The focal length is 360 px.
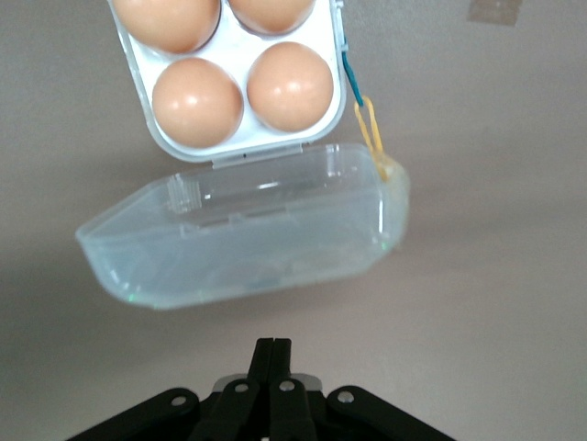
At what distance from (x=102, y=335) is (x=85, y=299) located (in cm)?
3.2

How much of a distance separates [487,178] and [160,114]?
0.203 meters

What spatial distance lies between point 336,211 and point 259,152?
0.086m

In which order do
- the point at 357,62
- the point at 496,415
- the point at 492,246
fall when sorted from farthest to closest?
the point at 496,415, the point at 492,246, the point at 357,62

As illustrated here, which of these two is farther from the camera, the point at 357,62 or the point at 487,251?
the point at 487,251

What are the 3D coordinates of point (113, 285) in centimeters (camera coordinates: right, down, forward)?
(-5.8, 1.9, 11.2)

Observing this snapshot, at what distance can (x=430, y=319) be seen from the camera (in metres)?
0.275

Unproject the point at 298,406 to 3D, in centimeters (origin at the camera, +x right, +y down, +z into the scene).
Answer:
(0.1, 5.3, 10.4)

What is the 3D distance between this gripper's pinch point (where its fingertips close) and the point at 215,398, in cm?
4.7

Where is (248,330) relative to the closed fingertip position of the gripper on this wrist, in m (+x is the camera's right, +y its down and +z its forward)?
(-0.026, 0.018, 0.105)

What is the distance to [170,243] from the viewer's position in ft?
0.387

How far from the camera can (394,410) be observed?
103 millimetres

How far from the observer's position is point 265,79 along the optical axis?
159 mm

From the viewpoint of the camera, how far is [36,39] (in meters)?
0.190

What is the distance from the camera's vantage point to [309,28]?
160 millimetres

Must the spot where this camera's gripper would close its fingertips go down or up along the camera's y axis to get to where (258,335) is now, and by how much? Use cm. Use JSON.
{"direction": "down", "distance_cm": 2.3}

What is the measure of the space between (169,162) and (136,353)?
6.03 inches

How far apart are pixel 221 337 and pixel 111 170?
142 mm

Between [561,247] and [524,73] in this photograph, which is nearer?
[524,73]

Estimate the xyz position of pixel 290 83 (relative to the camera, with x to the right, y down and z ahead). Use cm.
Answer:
(-0.3, -6.3, 15.8)

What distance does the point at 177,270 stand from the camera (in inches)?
4.62

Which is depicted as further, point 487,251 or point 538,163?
point 487,251

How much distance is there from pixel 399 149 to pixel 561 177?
0.381 ft

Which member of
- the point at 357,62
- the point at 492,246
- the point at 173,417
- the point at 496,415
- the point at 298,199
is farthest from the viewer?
the point at 496,415

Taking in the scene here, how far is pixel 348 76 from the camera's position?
0.203 meters

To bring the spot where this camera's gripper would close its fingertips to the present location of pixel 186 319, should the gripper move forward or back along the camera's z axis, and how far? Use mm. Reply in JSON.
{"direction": "forward", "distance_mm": 98}

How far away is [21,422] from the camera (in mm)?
289
